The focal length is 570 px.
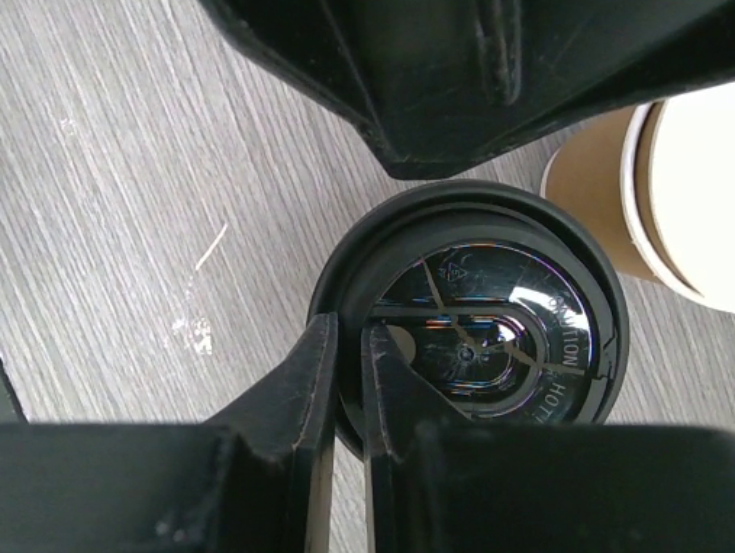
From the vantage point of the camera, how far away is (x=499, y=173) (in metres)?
0.261

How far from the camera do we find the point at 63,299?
24.1 cm

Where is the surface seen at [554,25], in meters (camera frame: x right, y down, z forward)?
(0.021, -0.029, 0.065)

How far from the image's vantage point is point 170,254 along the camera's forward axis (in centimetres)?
24.5

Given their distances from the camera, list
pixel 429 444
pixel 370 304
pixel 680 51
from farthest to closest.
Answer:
pixel 370 304
pixel 680 51
pixel 429 444

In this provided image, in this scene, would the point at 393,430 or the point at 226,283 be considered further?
the point at 226,283

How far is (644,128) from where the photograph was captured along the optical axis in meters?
0.169

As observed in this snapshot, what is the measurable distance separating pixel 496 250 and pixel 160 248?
0.522ft

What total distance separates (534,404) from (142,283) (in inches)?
6.83

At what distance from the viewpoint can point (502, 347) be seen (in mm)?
147

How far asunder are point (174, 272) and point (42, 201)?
0.205ft

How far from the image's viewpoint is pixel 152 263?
24.4cm

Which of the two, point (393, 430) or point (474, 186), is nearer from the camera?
point (393, 430)

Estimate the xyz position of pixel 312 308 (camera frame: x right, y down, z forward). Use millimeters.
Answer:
(-15, 9, 154)

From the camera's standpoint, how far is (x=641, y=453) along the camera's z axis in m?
0.034

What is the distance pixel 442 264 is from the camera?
143 millimetres

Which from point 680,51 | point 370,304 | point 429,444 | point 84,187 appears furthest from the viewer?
point 84,187

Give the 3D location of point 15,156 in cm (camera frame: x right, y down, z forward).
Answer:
(-14.9, -5.1, 23.4)

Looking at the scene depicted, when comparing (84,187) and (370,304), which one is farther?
(84,187)

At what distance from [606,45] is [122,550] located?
0.071 metres

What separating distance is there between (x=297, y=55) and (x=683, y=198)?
0.455 ft

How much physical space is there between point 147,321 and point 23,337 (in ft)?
0.171

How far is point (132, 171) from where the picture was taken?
0.790ft
